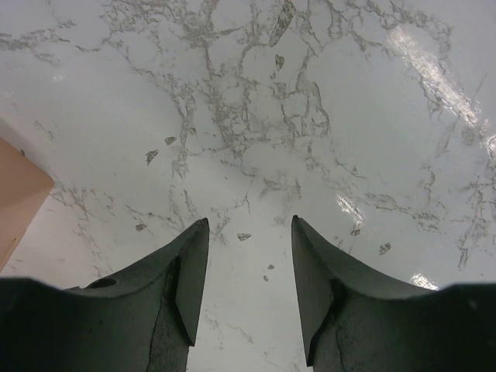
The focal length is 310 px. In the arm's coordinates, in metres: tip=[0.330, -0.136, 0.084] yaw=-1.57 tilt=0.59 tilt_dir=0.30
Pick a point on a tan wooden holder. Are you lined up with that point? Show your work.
Tan wooden holder: at (15, 203)
Going straight down, the gripper lands at: (269, 181)
Error right in the image ≈ -0.176 m
Error up in the image ≈ -0.013 m
Image right, in the arm's axes = (cos(yaw), sin(yaw)) = (cos(-1.57), sin(-1.57)) = (0.001, -1.000)
Image up, in the arm's axes = (-sin(yaw), cos(yaw)) = (1.000, 0.001)
Move = error right × image right + error up × image up = -0.176 × (0.001, -1.000) + (-0.013) × (1.000, 0.001) = (-0.013, 0.176) m
Target = tip + move = (0.330, -0.136) + (-0.013, 0.176) = (0.317, 0.040) m
Distance to move = √((-0.013)² + 0.176²) = 0.176 m
Lined up (within 0.02 m)? 0.176 ≥ 0.02, so no
